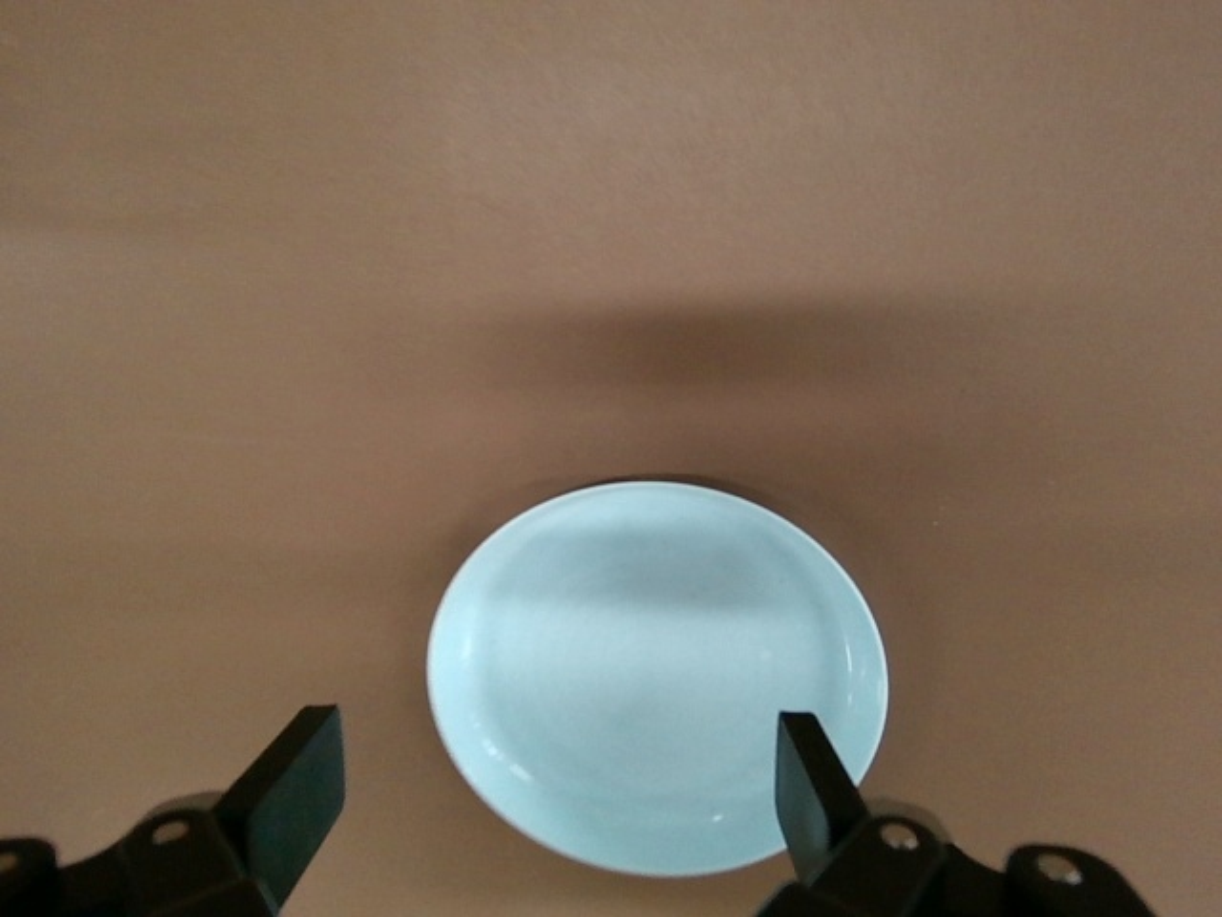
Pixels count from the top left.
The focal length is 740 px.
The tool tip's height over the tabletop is 13.7 centimeters.
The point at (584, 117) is 0.0 centimeters above the tabletop.
